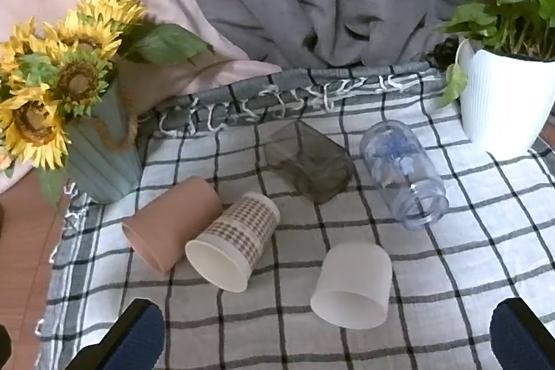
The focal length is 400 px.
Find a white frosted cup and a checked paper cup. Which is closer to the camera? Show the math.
White frosted cup: at (354, 286), depth ≈ 32.4 cm
Checked paper cup: at (236, 237), depth ≈ 37.9 cm
Depths: 32.4 < 37.9
Answer: white frosted cup
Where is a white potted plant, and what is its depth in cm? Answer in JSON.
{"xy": [515, 84], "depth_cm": 40.3}
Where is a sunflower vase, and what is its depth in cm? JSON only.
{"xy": [60, 104], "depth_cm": 32.8}
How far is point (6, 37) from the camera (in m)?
0.41
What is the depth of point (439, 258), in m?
0.41
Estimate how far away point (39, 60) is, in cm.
32.8
